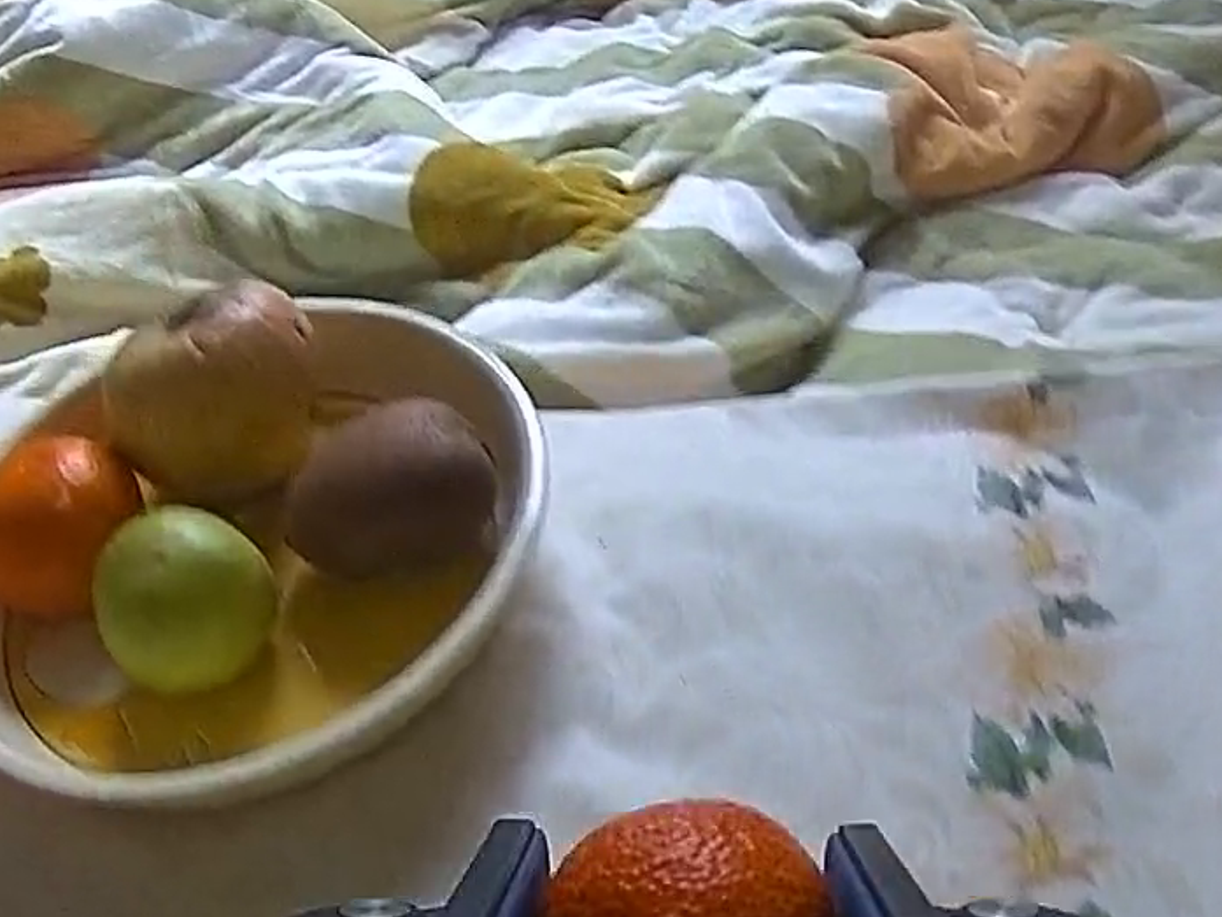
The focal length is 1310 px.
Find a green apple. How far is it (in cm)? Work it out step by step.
Position in the image: (186, 600)
Opposite edges: (184, 507), (184, 693)
Size in the image = 693 − 507 = 186 px
Physical size ≈ 5.0 cm
Distance from the camera = focal length × physical size ÷ size in the image = 1310 × 5.0 ÷ 186 = 35.2 cm
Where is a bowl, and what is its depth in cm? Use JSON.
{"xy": [362, 348], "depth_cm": 42.9}
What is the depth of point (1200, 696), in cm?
32.8
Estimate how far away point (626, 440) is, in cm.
43.6
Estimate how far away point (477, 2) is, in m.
1.08
